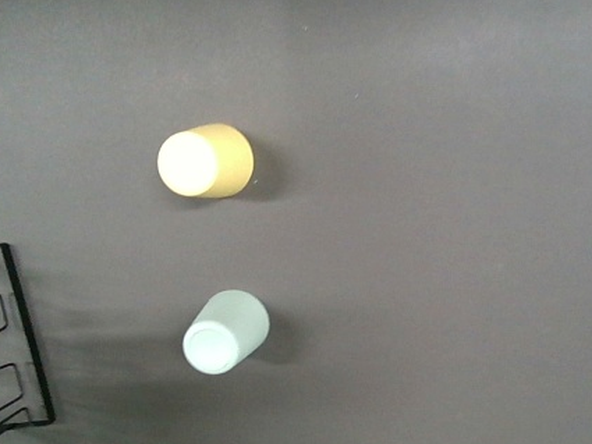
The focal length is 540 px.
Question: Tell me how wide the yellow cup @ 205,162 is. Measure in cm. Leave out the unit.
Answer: 6.8

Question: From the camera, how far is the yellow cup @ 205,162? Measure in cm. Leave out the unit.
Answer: 48.3

